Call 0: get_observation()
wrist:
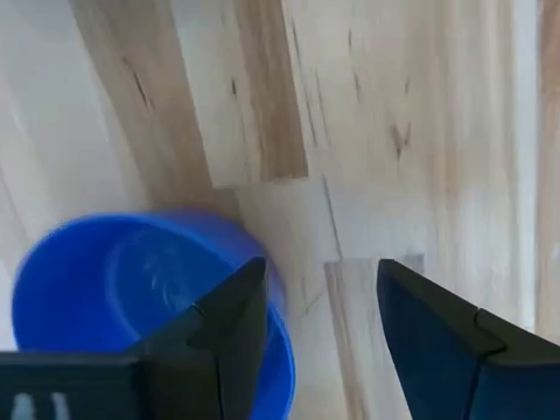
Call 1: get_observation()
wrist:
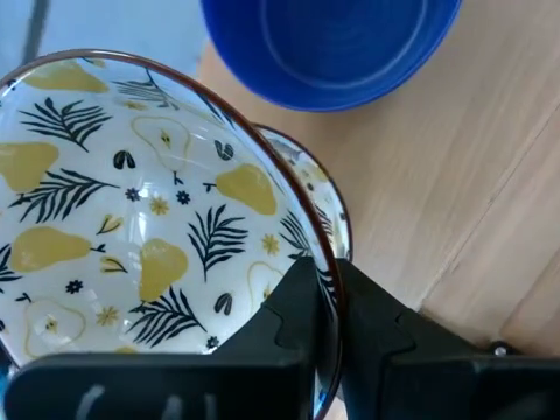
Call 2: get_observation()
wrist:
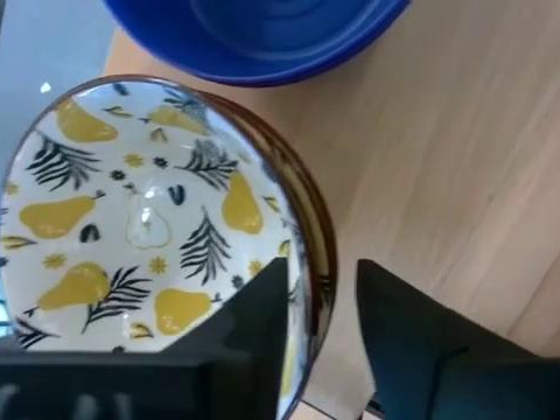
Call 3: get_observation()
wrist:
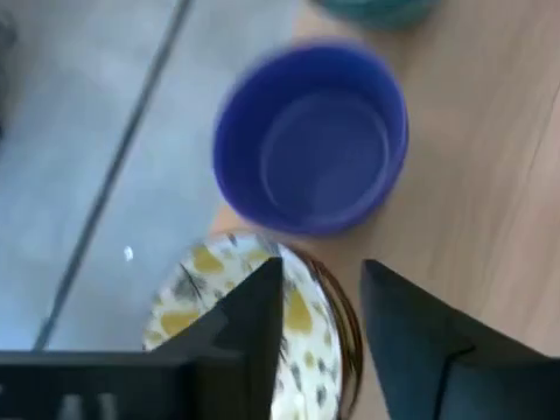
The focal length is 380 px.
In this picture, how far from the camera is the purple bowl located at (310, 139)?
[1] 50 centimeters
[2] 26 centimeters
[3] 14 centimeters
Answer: 2
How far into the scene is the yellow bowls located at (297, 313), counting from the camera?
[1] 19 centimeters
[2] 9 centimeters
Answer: 1
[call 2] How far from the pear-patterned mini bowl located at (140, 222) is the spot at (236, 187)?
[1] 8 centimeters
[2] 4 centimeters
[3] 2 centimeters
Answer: 2
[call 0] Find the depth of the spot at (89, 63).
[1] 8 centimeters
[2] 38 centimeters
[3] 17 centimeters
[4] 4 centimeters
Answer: 3
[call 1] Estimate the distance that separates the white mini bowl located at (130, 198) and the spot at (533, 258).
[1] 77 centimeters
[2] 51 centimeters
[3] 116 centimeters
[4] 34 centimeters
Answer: 4
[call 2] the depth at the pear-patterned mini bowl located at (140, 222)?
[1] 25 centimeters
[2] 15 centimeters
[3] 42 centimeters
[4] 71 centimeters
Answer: 2
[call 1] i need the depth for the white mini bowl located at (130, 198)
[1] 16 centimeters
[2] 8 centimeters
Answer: 1
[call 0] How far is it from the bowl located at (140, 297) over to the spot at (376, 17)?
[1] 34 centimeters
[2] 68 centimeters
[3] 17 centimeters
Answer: 3
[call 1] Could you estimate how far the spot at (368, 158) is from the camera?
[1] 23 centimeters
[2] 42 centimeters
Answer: 1
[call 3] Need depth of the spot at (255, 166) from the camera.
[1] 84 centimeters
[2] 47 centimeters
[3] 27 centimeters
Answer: 3
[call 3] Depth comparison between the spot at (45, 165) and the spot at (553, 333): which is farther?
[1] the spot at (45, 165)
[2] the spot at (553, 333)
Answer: 1
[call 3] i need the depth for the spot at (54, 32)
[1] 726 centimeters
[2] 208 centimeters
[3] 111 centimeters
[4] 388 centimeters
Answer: 2
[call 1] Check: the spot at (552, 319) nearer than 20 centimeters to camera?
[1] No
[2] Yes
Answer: 1
